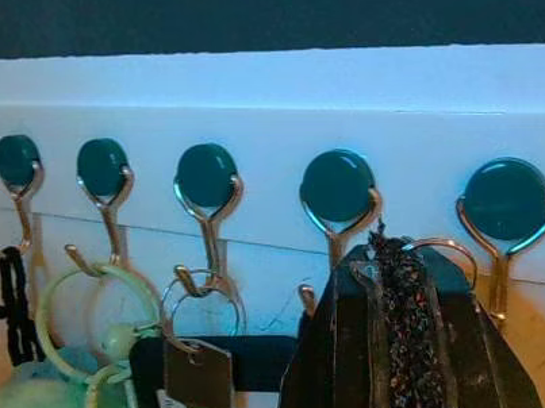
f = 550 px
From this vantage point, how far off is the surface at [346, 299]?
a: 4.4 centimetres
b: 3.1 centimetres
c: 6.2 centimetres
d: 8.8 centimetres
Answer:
d
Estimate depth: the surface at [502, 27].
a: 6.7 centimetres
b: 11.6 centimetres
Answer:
b
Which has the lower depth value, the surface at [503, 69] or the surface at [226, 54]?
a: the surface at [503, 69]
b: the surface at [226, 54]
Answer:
a
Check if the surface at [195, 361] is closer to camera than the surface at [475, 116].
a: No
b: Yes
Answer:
a
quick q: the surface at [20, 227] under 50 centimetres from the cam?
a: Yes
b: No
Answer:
a
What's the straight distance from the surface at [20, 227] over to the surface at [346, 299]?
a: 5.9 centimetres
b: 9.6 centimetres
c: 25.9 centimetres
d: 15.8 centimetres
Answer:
d
